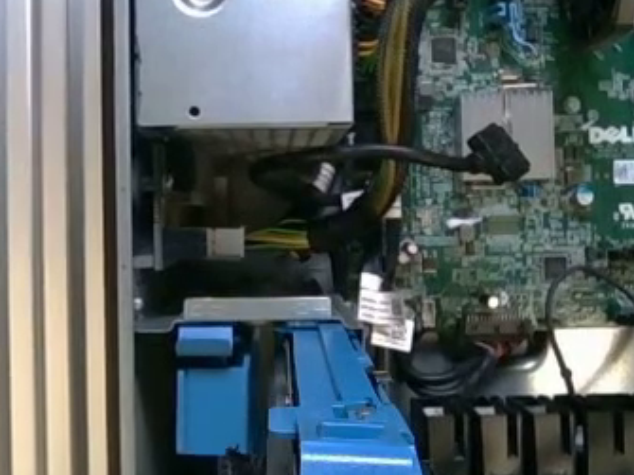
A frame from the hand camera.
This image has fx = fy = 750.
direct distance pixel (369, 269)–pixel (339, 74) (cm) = 11.5
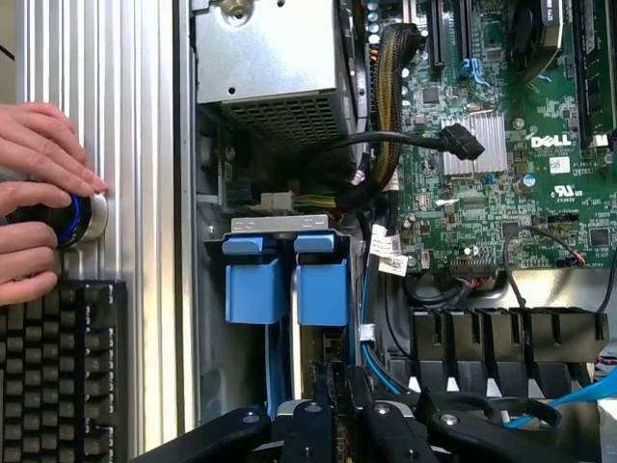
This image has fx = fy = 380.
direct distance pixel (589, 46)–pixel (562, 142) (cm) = 6.5
